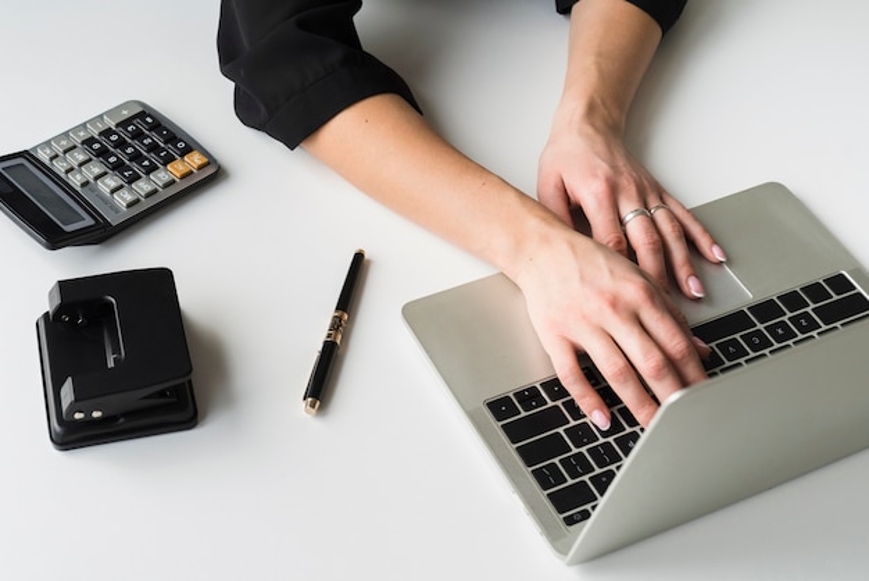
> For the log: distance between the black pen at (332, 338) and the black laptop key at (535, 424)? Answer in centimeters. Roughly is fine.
17
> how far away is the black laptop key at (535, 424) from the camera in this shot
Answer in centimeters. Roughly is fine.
118
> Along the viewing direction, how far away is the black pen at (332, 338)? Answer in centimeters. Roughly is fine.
123
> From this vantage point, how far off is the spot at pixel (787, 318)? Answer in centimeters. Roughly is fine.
125
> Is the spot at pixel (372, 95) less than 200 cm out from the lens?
Yes
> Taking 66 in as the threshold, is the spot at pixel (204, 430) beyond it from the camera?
No
